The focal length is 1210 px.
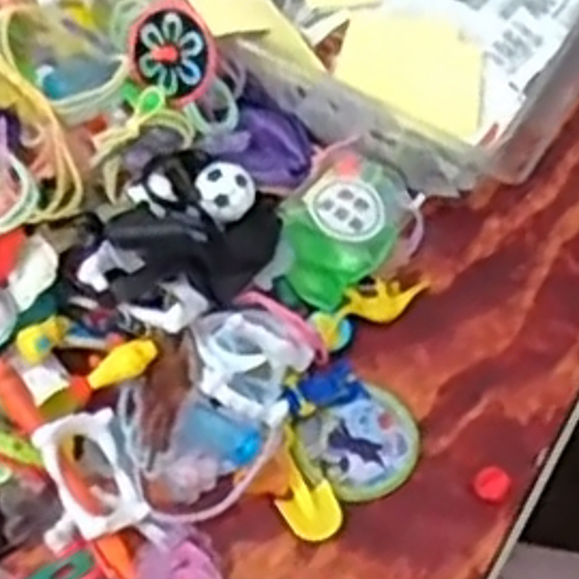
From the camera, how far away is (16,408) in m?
0.430

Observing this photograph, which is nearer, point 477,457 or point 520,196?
point 477,457

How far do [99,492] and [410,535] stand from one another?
11.1cm

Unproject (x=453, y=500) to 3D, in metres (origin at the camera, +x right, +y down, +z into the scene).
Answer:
(0.060, 0.077, 0.439)

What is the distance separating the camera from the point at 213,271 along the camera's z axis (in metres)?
0.435

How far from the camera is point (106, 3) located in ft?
1.612

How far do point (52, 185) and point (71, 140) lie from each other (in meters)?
0.021

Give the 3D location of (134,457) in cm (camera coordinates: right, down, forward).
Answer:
(-5.5, 6.0, 43.6)

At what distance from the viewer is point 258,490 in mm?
431

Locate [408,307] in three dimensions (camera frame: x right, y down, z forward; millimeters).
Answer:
(47, 7, 477)

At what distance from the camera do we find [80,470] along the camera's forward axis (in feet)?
1.438

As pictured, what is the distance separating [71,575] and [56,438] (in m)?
0.046

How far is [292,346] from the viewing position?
449 mm

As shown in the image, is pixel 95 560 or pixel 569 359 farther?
pixel 569 359

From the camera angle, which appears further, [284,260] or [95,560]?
[284,260]

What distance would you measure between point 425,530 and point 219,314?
0.108 metres

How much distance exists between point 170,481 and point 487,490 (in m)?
0.114

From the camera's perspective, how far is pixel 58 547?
420 mm

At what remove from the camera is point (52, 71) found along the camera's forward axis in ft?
1.496

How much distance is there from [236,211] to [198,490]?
103 mm

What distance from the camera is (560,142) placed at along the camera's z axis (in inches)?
21.02
